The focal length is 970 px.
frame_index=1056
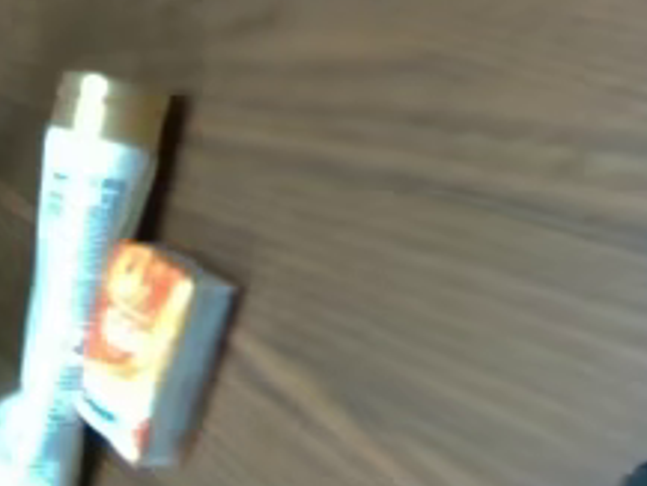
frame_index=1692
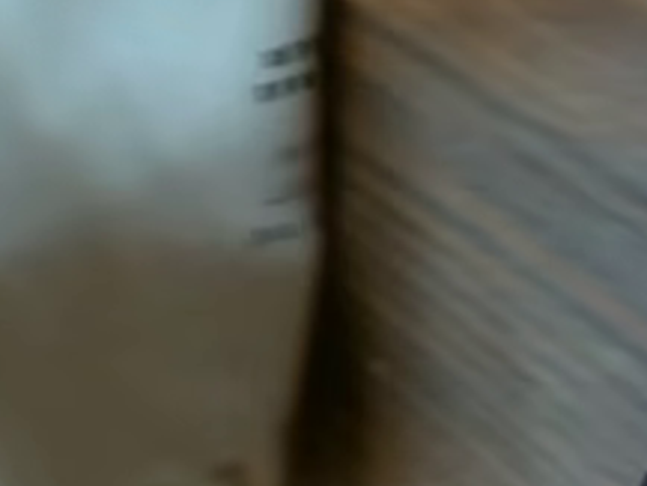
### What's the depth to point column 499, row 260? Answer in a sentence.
The camera is 102 millimeters from point column 499, row 260.

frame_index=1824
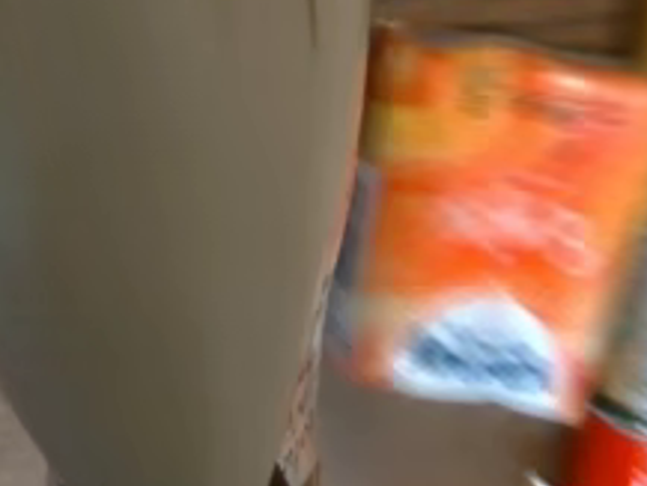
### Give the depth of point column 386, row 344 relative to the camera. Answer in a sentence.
The depth is 210 millimeters.

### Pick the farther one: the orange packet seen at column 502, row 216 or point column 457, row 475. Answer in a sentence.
Point column 457, row 475 is further.

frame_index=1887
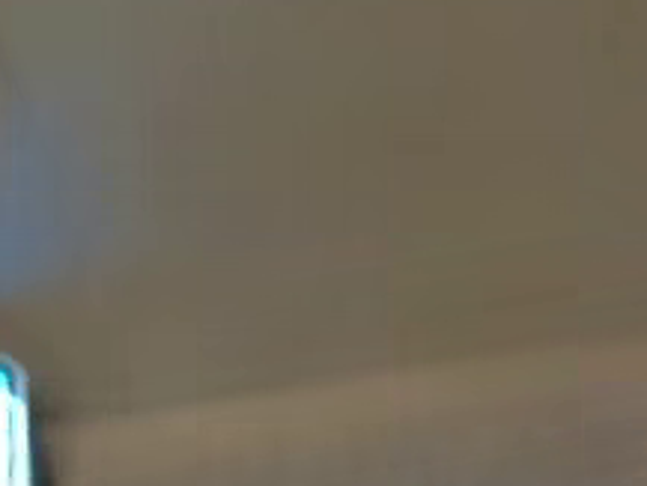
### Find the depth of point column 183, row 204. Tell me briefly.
About 659 millimeters.

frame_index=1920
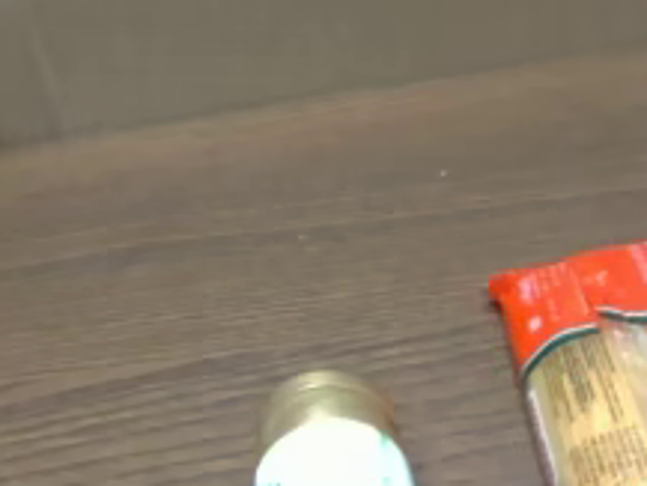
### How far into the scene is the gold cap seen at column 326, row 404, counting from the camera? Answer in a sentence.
Its depth is about 303 millimeters.

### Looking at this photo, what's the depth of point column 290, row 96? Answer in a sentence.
Point column 290, row 96 sits about 627 millimeters away.

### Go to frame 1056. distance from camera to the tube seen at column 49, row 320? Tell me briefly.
371 millimeters, roughly.

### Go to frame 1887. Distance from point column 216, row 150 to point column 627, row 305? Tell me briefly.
Around 333 millimeters, point to point.

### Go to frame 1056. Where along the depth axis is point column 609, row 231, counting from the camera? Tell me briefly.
Around 284 millimeters.

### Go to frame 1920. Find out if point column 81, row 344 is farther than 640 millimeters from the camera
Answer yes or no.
no

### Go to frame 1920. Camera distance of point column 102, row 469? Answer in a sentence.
I'd estimate 366 millimeters.

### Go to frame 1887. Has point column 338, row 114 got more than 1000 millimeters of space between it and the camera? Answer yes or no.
no

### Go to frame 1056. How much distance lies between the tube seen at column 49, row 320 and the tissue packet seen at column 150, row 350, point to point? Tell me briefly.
Around 49 millimeters, point to point.

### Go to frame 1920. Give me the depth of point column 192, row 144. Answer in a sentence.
It's roughly 595 millimeters from the lens.

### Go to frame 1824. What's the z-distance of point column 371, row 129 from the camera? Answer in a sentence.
Point column 371, row 129 sits about 193 millimeters away.

